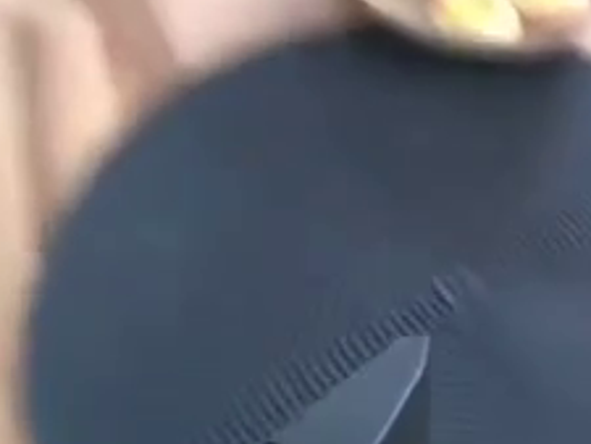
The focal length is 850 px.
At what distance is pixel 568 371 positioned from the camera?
38.1 centimetres

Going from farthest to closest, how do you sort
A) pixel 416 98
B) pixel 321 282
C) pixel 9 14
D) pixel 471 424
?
pixel 9 14 > pixel 416 98 > pixel 321 282 > pixel 471 424

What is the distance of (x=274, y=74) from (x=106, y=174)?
0.11m

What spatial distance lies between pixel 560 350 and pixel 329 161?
0.513 feet

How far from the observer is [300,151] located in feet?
1.51

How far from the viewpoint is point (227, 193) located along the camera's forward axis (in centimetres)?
44.5

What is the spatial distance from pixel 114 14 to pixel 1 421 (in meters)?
0.25

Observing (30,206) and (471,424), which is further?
(30,206)

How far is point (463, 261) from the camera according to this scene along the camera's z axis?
0.42 meters

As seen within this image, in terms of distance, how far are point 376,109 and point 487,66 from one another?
0.253ft

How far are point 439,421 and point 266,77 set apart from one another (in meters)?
0.22

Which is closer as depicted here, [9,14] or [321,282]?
[321,282]

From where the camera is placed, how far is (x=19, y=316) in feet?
1.34

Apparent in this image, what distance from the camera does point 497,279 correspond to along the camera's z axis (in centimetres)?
41.1

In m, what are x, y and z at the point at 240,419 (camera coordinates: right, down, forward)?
(-0.021, 0.083, 0.373)

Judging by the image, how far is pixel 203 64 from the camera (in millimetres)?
498

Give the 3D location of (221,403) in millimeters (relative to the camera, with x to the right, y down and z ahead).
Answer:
(-29, 77, 378)

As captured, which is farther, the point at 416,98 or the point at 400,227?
the point at 416,98

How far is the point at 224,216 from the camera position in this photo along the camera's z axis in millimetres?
437

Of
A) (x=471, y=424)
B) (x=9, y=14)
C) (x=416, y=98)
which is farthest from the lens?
(x=9, y=14)

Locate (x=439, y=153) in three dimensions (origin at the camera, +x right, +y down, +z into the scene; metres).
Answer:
(0.079, -0.037, 0.459)

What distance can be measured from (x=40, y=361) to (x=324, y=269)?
0.13 metres

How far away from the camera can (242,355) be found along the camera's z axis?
1.283 feet
